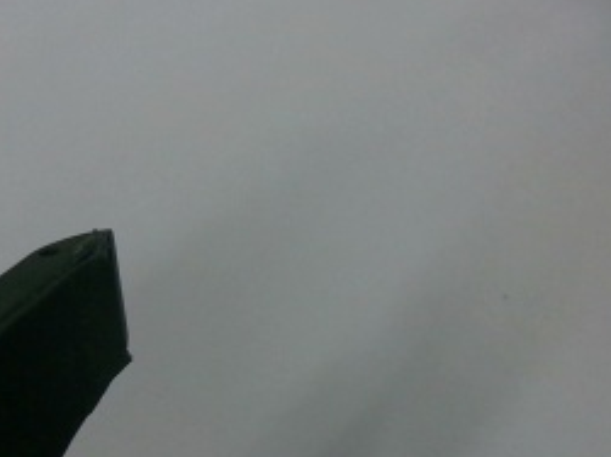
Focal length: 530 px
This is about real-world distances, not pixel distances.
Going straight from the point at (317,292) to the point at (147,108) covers 12.8 cm.
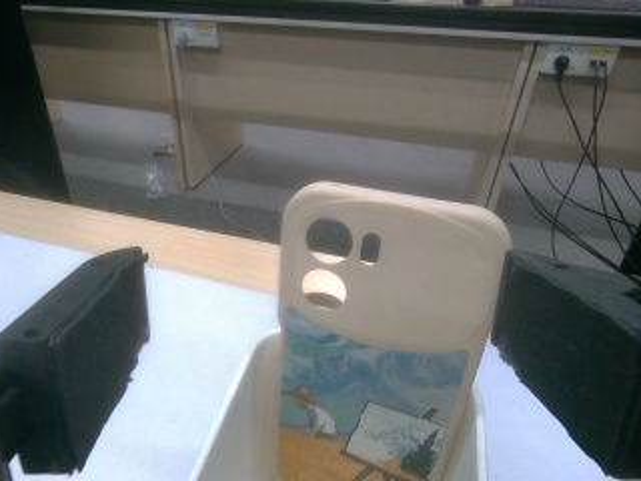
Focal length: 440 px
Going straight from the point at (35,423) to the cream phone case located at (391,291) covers 12.3 cm.
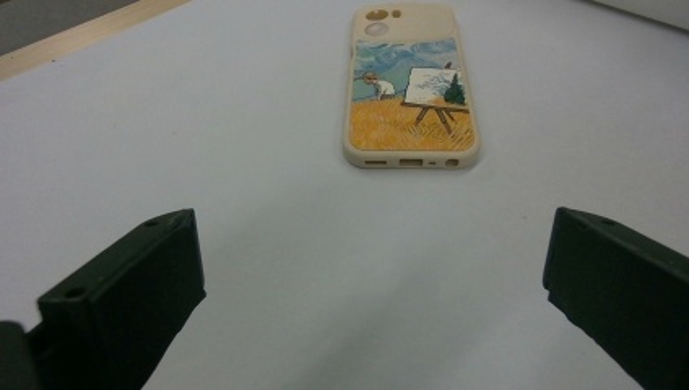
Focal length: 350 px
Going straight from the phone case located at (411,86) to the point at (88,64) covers 26.3 cm.
